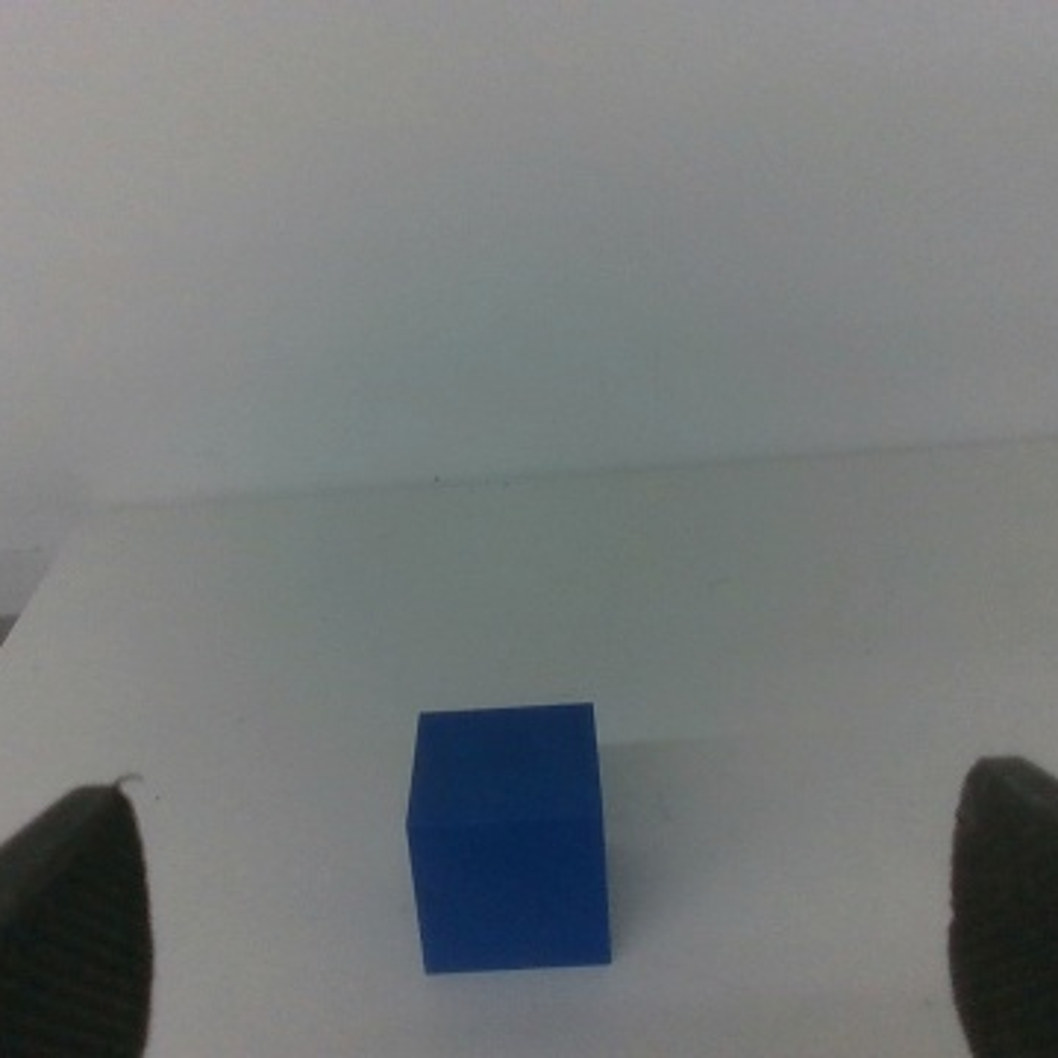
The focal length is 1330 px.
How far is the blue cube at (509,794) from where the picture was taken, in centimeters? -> 34 centimeters
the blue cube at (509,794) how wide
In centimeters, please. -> 5 centimeters
